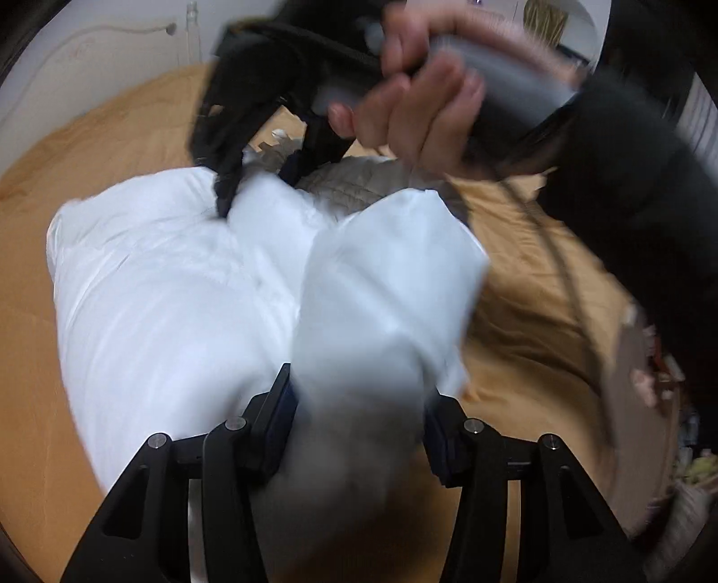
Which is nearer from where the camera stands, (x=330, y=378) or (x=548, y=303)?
(x=330, y=378)

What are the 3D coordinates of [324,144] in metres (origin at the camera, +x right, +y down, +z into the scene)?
(-0.024, -0.109, 0.175)

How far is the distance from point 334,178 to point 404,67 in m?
0.099

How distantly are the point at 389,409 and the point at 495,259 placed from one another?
0.985 ft

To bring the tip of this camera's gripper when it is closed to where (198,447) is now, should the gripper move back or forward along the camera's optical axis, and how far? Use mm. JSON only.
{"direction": "back", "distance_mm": 66}

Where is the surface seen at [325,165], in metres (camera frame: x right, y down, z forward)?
(-0.024, -0.098, 0.191)

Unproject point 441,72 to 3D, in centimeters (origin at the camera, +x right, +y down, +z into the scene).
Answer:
(3.4, -9.1, 8.1)

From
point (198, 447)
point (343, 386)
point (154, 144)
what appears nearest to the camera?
point (198, 447)

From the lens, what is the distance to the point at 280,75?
101 mm

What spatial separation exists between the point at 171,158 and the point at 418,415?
606mm

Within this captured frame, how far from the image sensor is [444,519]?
0.387ft

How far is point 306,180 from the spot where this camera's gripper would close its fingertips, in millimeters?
139

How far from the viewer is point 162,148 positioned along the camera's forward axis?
1.482 feet

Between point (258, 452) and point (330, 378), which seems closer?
point (258, 452)

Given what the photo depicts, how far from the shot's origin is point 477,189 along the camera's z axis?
1.340ft

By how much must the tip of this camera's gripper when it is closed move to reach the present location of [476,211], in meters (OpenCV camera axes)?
(0.182, -0.165, 0.250)

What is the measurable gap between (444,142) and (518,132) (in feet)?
0.114

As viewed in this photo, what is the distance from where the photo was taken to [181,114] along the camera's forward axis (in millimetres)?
592

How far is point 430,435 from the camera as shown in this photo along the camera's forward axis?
0.082 m

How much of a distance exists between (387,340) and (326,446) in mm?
43

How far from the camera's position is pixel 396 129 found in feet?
0.367

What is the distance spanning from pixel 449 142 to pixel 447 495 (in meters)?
0.192

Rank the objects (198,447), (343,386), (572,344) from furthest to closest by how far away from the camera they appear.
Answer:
(572,344), (343,386), (198,447)

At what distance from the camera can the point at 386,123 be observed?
0.111 metres

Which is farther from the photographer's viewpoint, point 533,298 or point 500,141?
point 533,298

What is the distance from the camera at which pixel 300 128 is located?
48.3 centimetres

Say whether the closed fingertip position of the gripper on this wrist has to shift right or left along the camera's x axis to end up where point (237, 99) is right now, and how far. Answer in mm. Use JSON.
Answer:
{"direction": "left", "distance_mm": 61}
